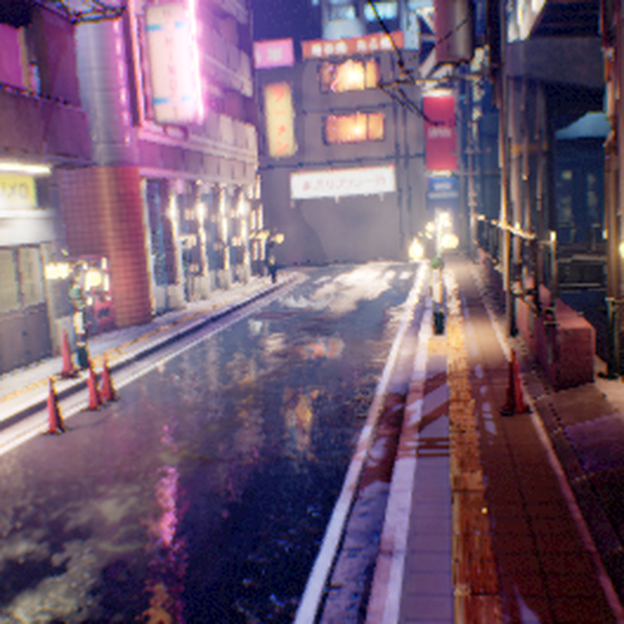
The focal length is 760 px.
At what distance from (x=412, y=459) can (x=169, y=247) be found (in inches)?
684

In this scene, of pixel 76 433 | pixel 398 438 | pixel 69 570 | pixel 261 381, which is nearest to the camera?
pixel 69 570

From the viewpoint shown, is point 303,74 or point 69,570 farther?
point 303,74

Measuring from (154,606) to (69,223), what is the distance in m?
16.7

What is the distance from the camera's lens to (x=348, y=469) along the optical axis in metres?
8.97

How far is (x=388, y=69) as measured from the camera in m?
43.5

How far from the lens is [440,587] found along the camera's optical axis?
5.63 m

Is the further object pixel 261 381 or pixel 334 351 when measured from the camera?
pixel 334 351

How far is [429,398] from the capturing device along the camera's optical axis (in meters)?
11.2

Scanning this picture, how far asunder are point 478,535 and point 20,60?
1486 cm

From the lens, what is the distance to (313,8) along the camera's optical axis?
2788 inches

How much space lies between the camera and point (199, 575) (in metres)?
6.56

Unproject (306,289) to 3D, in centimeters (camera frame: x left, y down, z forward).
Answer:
(22, -93, 3076)

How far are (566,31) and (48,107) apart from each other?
2291 cm

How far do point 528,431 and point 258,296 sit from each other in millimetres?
19391

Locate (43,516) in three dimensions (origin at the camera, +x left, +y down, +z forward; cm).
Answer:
(288, 220, 818)

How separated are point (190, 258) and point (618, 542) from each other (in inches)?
869

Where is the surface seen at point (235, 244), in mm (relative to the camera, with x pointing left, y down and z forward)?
(3329, -2952, 33016)

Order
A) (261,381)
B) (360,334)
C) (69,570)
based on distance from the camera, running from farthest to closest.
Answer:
1. (360,334)
2. (261,381)
3. (69,570)

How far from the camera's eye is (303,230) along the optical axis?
45.6 m

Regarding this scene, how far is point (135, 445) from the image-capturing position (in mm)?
10569

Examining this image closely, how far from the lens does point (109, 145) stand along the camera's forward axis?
20.8 m

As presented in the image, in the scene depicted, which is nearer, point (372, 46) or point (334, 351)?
point (334, 351)
